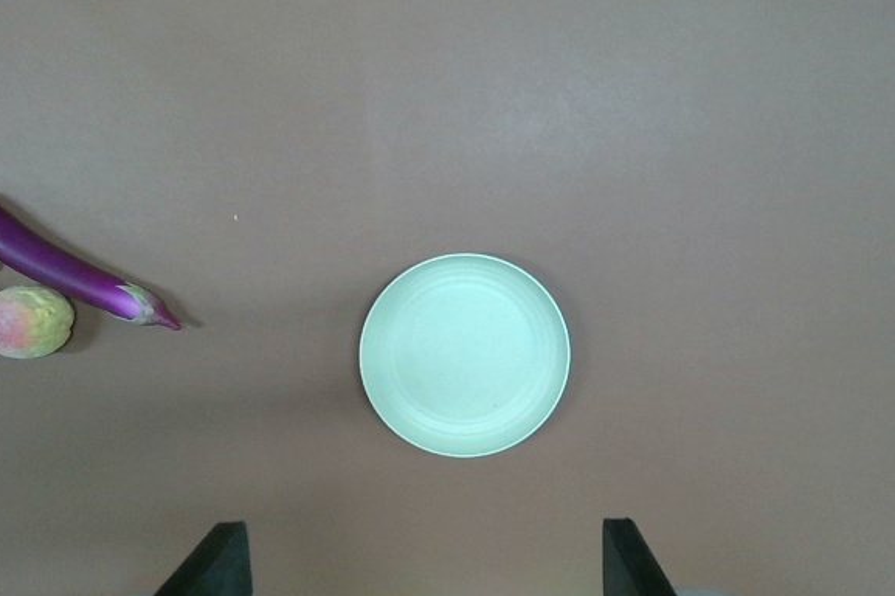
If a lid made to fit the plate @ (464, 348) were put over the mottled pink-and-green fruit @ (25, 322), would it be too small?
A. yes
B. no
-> B. no
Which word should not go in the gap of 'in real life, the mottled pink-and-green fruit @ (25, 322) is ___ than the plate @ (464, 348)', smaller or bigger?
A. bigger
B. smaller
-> A. bigger
